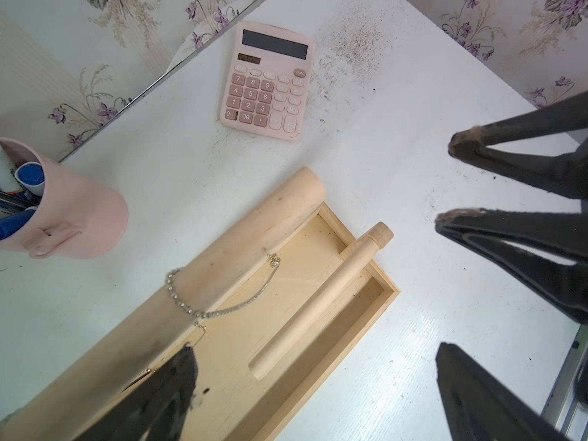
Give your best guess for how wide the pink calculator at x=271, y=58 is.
My estimate is 0.12 m.

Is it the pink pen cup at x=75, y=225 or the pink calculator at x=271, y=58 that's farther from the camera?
Farther: the pink calculator

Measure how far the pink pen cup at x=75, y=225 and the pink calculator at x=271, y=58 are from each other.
I'd say 0.31 m.

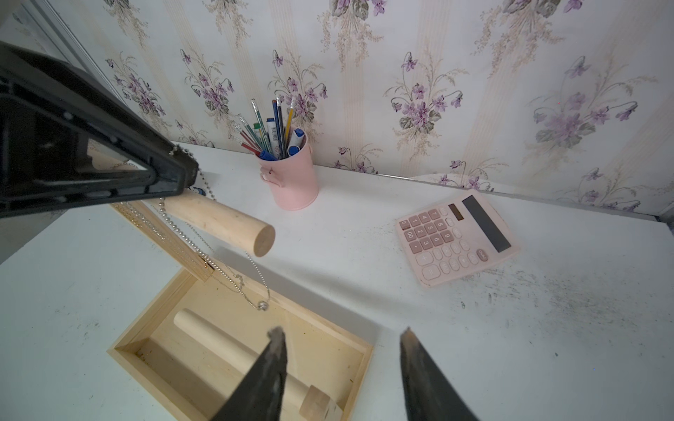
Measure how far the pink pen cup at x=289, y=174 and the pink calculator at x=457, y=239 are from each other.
I'd say 0.28 m.

